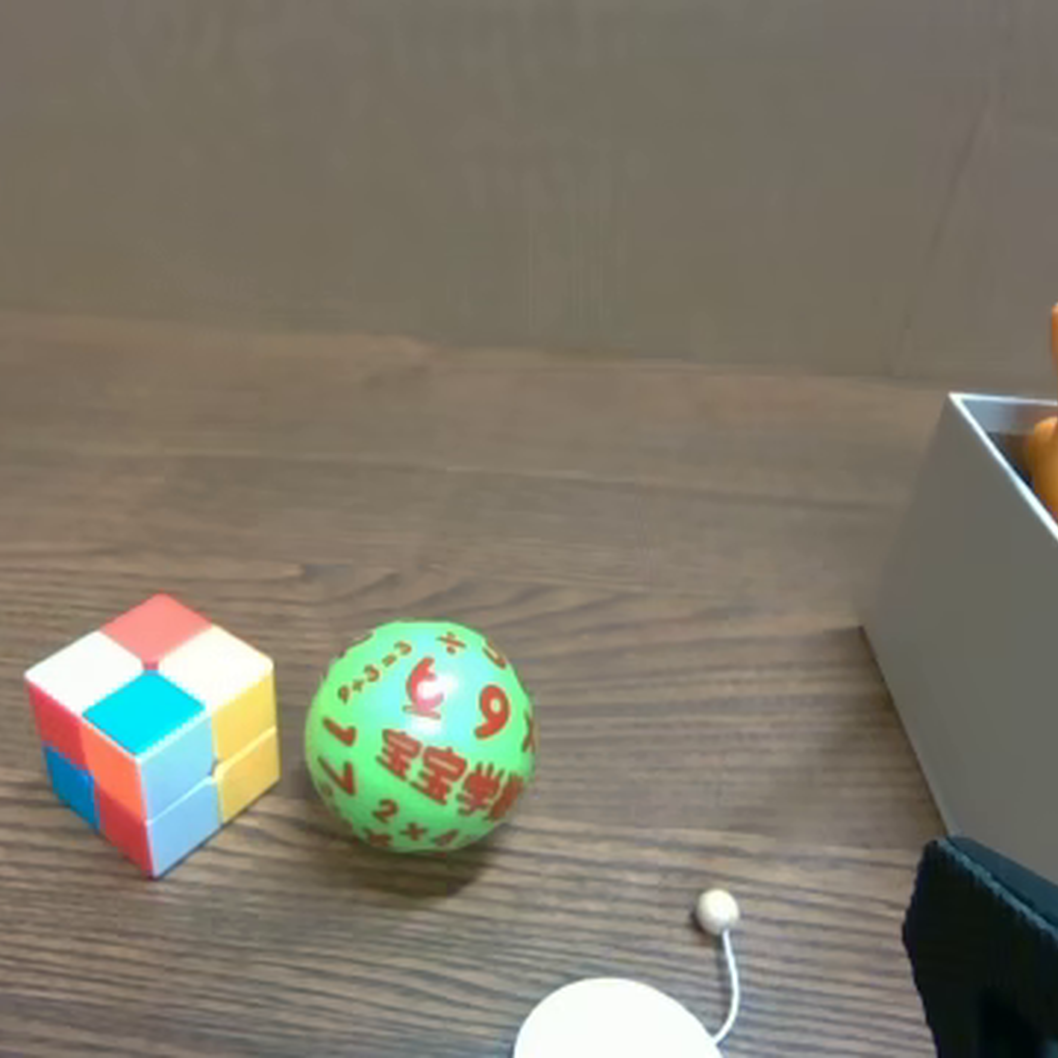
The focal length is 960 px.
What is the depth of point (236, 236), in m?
0.57
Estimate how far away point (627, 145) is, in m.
0.53
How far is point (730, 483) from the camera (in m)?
0.47
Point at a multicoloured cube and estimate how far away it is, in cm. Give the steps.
Pixel: (157, 692)
Opposite edges: (63, 798), (251, 647)
Apparent size = sqrt((251 - 63)^2 + (798 - 647)^2) = 241 px
Actual size: about 7.0 cm
Distance = focal length * actual size / apparent size = 960 * 7.0 / 241 = 27.9 cm
